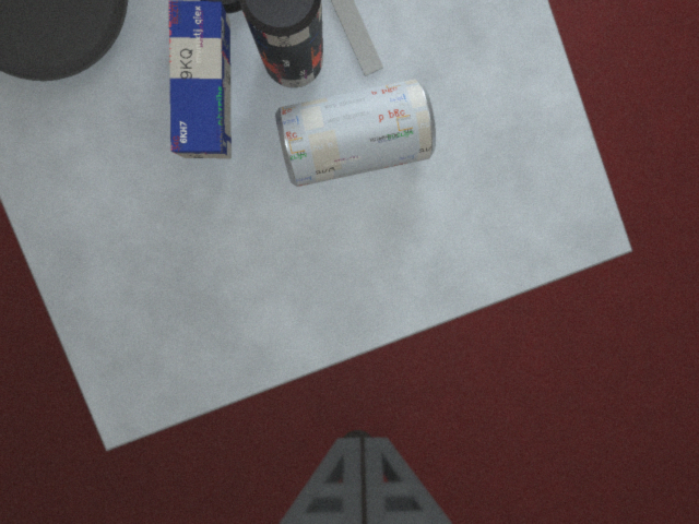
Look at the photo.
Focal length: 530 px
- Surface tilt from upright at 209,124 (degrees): 90
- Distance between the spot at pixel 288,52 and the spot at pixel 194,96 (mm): 98
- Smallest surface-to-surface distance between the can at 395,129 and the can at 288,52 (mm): 21
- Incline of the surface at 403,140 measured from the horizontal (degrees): 32
